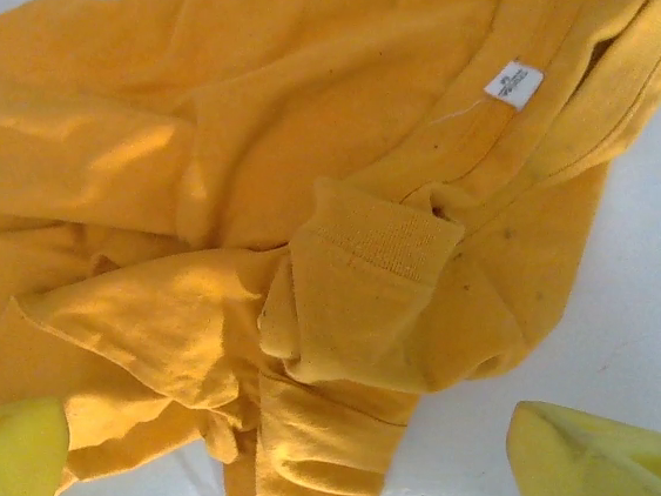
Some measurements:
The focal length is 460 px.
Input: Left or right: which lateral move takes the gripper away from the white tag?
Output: left
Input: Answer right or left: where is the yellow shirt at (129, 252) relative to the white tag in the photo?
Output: left
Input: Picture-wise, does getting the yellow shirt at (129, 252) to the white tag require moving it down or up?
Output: up
